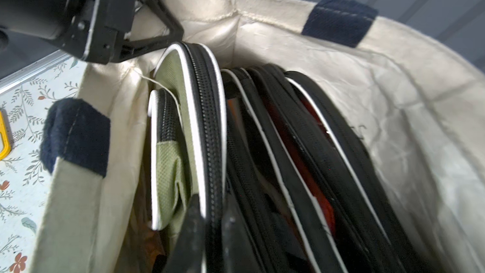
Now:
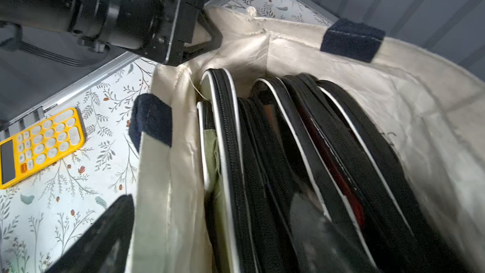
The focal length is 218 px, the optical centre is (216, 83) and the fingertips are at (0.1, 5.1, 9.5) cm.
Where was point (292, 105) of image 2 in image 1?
[258, 97]
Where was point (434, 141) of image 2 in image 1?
[415, 133]
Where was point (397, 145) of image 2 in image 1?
[368, 139]
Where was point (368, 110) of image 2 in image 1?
[339, 103]
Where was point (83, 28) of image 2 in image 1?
out of view
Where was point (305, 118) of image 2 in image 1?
[272, 112]
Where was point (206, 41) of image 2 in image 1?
[161, 35]
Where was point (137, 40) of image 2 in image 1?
[51, 26]
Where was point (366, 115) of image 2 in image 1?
[336, 108]
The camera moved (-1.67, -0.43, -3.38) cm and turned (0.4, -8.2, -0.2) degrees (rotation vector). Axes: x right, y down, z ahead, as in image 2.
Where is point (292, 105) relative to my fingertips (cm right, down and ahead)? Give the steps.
Same point in image 1: (258, 97)
Lens distortion: small
Without the rotation = (258, 97) rotated by (-0.4, 8.2, 0.2) degrees = (291, 99)
Parallax in y = 99 − 105 = -6 px, too small to triangulate
Depth ≈ 21.0 cm
Right of the camera ≈ 7.4 cm
Down from the camera ≈ 1.9 cm
From the fingertips = (right, down, depth) − fingertips = (7.4, 1.9, 21.0) − (0.1, 5.1, 9.5) = (7.3, -3.2, 11.5) cm
Is that point where the fingertips would close? no
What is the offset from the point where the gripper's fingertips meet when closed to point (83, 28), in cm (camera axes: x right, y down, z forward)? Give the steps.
Same point in image 1: out of view, so can't triangulate
Depth ≈ 13.5 cm
Right of the camera ≈ -8.2 cm
Down from the camera ≈ -3.2 cm
From the fingertips = (right, down, depth) − fingertips = (-8.2, -3.2, 13.5) − (0.1, 5.1, 9.5) = (-8.3, -8.3, 4.0) cm
Is that point where the fingertips would close? no
